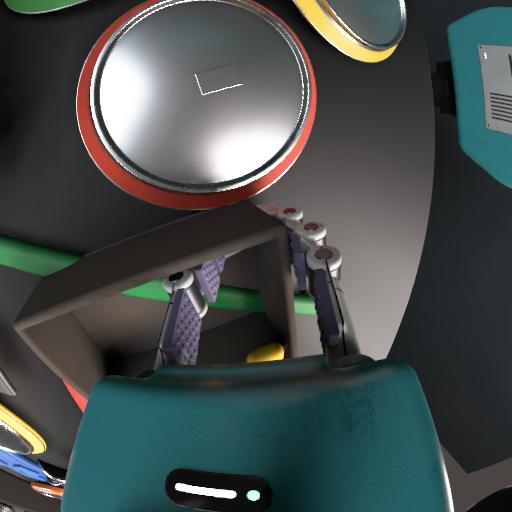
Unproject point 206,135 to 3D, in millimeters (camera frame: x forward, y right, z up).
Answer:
(111, -27, 66)

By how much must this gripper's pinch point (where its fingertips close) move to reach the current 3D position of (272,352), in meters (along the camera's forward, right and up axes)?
(-0.016, 0.011, -0.078)

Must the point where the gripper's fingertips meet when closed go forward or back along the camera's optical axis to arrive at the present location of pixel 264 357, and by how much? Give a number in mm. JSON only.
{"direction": "back", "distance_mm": 18}

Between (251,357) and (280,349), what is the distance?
0.062 ft

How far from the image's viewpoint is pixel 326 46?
12.1 cm

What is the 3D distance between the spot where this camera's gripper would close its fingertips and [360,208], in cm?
12.0

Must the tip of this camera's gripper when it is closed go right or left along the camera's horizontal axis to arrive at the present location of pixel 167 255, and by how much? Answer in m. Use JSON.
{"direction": "left", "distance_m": 0.039}

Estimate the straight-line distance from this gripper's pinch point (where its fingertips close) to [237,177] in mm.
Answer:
35

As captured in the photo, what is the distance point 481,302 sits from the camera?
1070mm

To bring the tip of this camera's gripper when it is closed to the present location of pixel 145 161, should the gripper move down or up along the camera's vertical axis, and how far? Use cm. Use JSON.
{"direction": "up", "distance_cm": 3.2}

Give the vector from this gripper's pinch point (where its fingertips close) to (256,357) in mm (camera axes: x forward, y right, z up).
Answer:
(-18, 1, -81)

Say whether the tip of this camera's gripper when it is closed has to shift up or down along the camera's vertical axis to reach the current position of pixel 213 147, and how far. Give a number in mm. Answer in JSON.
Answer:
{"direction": "up", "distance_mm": 42}

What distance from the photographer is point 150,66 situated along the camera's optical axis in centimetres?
8.1

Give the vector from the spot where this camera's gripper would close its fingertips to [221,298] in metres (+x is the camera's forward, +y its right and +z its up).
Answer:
(0.021, -0.025, -0.051)

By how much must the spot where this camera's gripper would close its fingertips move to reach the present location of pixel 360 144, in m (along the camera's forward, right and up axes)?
(0.023, 0.094, 0.081)

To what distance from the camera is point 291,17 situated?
10.1 centimetres

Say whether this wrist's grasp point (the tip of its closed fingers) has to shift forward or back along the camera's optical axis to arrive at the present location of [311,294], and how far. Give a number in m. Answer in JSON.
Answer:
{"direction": "back", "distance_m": 0.047}

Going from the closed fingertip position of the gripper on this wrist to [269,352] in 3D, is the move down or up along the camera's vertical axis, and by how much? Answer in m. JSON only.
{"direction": "down", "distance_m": 0.078}
